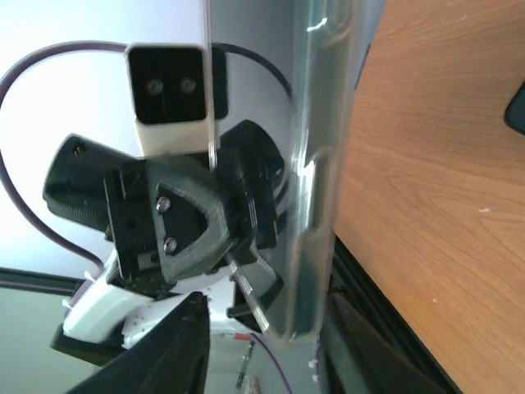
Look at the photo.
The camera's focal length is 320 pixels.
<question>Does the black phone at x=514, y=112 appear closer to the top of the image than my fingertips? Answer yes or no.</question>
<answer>Yes.</answer>
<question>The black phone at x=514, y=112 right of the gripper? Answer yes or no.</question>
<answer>Yes.</answer>
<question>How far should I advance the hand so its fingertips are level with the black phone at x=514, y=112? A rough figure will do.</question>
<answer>Something like 7 in.</answer>
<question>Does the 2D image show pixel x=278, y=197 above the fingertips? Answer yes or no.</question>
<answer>Yes.</answer>
